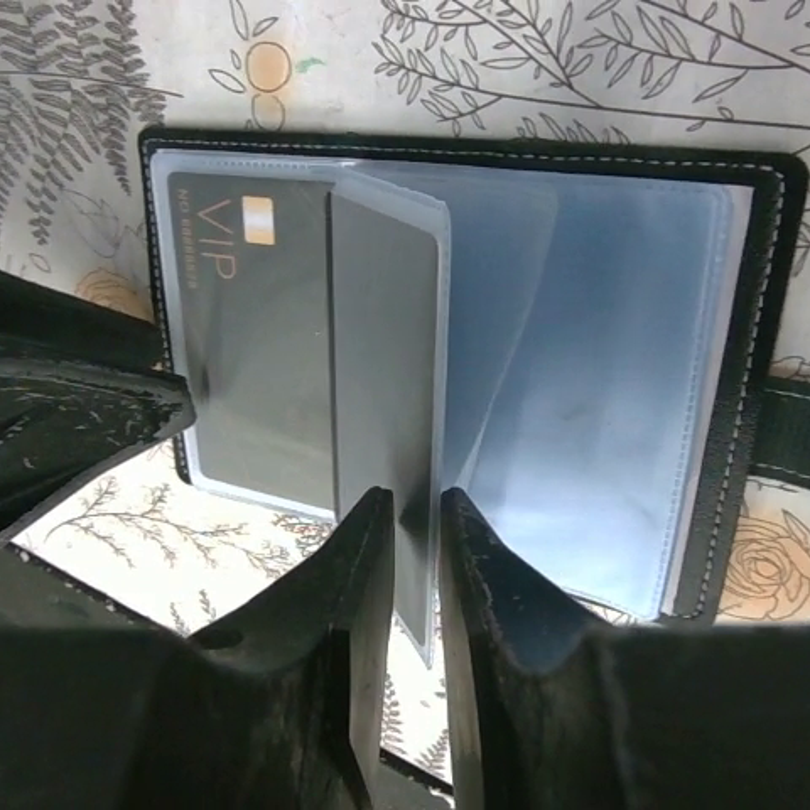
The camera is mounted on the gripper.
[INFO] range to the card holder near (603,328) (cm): 14.5
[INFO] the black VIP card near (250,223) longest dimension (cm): 8.8
